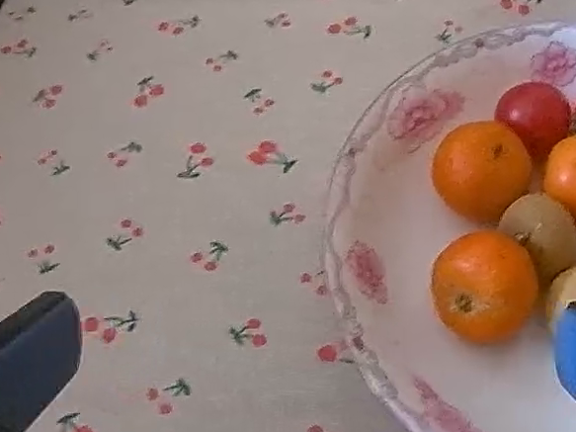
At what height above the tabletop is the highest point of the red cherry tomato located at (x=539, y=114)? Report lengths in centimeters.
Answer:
2.9 cm.
